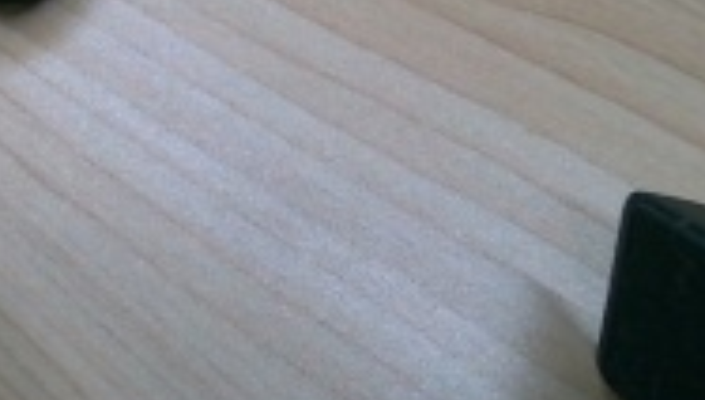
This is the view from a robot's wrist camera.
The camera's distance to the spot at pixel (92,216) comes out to 4.1 in.
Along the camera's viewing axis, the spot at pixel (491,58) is 5.1 in out.
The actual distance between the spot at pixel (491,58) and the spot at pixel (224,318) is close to 2.3 in.
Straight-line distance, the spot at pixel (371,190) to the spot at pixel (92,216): 1.5 in.
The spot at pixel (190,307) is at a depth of 4.1 in.
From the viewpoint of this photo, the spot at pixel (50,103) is 4.4 in away.
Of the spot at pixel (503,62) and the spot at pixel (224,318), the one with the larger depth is the spot at pixel (503,62).
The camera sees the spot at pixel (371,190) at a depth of 4.5 in.
